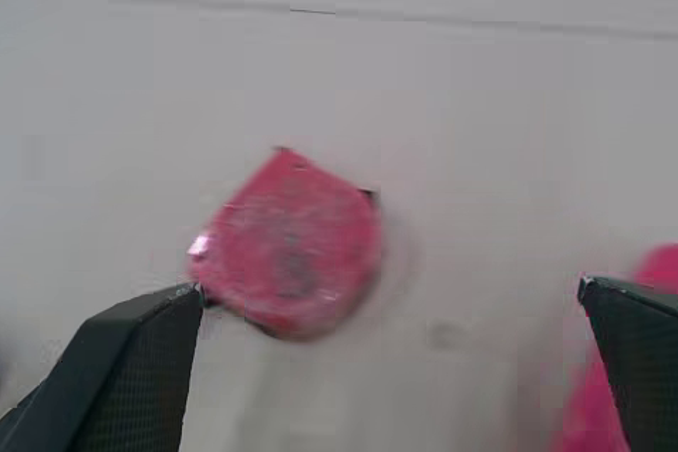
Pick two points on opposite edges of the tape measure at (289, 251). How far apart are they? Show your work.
Real size ≈ 5.8 cm
Edges: (248, 320), (335, 175)
Size in pixels = √((335 − 248)² + (320 − 175)²) = 169 px
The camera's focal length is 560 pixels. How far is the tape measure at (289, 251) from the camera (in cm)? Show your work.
Depth = focal length × real size ÷ size in pixels = 560 × 5.8 ÷ 169 = 19.2 cm
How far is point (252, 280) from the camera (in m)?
0.182
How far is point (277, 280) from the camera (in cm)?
18.0
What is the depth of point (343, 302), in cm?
17.9
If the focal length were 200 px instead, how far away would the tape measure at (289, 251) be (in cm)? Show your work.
Depth = focal length × real size ÷ size in pixels = 200 × 5.8 ÷ 169 = 6.9 cm
